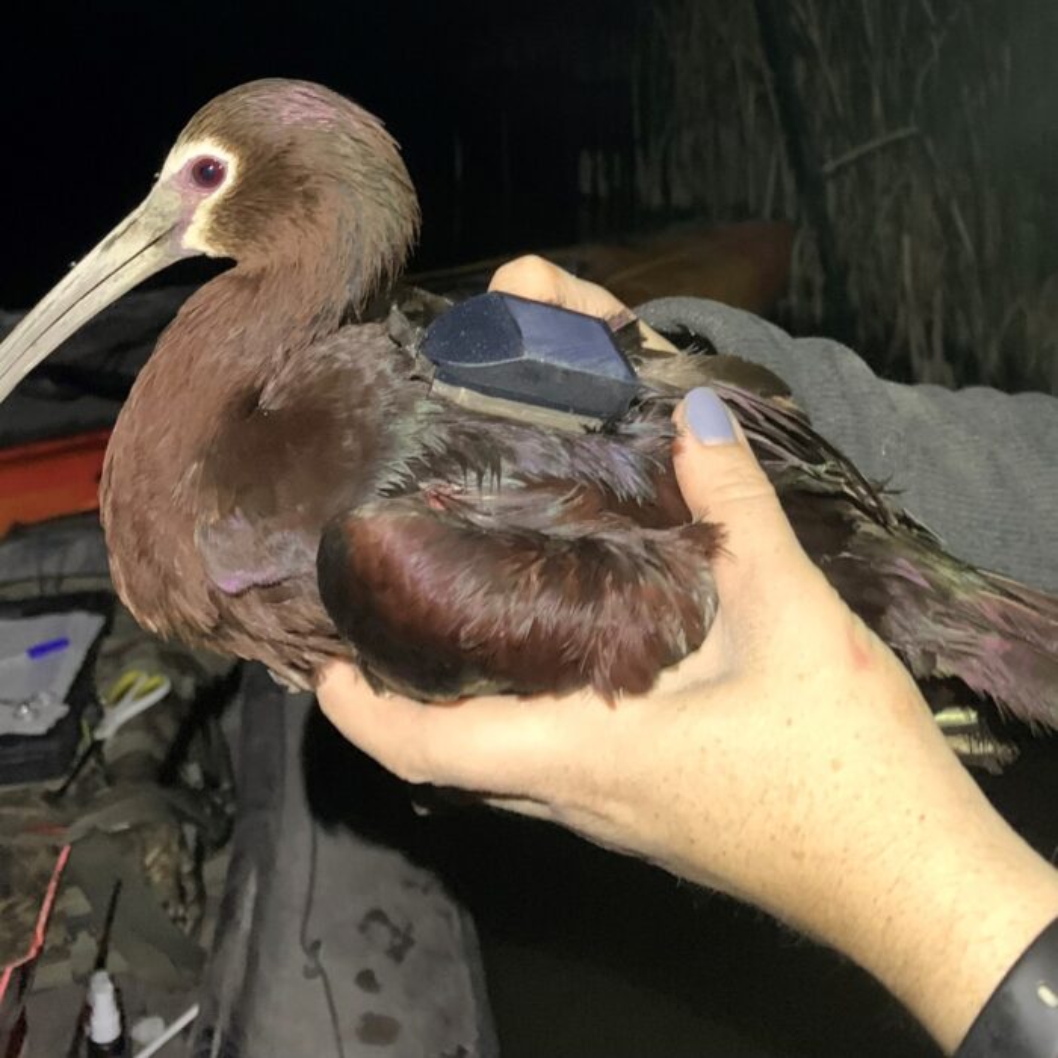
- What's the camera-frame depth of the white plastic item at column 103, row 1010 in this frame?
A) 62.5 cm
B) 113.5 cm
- B) 113.5 cm
